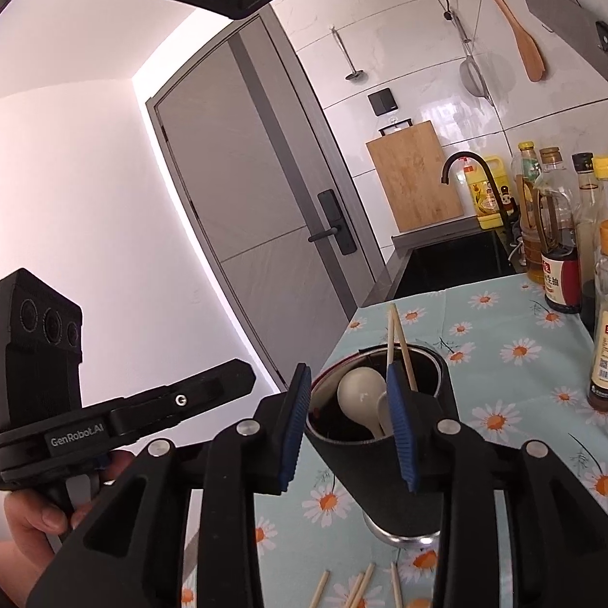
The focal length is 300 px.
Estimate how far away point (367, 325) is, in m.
0.640
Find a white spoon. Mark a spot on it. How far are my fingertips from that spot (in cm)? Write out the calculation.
Where the fingertips would meet: pixel (349, 380), depth ≈ 12.9 cm
White spoon: pixel (359, 391), depth ≈ 22.5 cm
Forward = object depth - fingertip depth = 22.5 - 12.9 = 9.6 cm
Right of the fingertips ≈ 0.9 cm
Down from the fingertips ≈ 3.6 cm
Total distance = √(forward² + right² + down²) = √(9.6² + 0.9² + 3.6²) = 10.3 cm
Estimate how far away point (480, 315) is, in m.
0.499
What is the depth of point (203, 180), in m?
1.298
